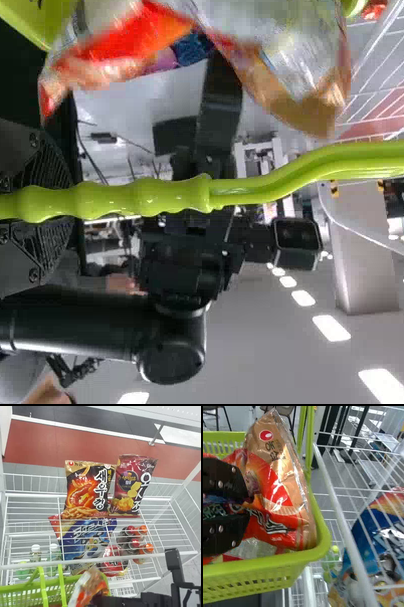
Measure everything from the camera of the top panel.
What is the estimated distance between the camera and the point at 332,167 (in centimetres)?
14.6

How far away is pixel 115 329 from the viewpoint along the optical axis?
39.9 cm

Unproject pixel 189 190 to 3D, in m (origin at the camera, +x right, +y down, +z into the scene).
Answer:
(-0.005, -0.004, 0.152)

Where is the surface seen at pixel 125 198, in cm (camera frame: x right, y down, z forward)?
(-2.9, -0.1, 15.0)

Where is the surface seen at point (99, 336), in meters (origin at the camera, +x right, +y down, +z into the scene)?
(-0.104, 0.138, 0.400)

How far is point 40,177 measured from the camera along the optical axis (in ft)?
0.530

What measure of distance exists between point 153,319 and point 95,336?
6.1 centimetres

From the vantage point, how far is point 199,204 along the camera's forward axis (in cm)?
15.2

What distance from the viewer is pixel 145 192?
0.495 feet

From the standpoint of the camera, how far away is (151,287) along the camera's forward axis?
378 millimetres

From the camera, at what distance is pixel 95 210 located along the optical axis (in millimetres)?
147

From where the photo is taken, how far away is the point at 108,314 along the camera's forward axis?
40.7 centimetres

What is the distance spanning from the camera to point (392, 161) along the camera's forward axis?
14.0 centimetres
